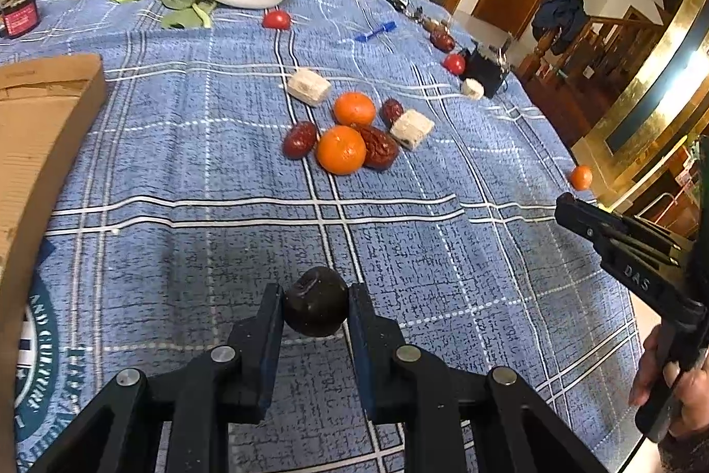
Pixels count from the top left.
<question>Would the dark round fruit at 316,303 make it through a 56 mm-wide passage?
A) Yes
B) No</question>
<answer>A</answer>
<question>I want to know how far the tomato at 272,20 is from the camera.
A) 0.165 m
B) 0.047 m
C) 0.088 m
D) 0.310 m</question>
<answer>D</answer>
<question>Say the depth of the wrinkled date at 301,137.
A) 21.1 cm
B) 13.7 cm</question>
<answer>A</answer>
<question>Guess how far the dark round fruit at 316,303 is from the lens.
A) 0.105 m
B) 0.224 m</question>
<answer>A</answer>
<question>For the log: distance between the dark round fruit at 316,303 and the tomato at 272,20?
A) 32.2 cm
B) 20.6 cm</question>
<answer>A</answer>
